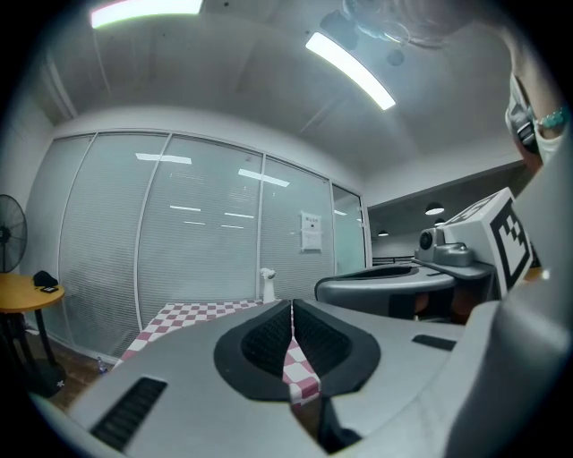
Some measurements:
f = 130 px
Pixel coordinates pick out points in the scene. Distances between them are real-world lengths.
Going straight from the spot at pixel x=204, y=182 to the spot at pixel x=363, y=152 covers 10.2 feet.
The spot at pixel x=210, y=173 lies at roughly 3.8 feet from the camera.
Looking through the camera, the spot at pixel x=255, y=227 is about 4.3 feet away.
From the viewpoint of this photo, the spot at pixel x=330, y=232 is 6.0 feet away.
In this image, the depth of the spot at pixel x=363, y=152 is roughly 8.3 feet.
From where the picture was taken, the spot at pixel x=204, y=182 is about 3.7 feet away.
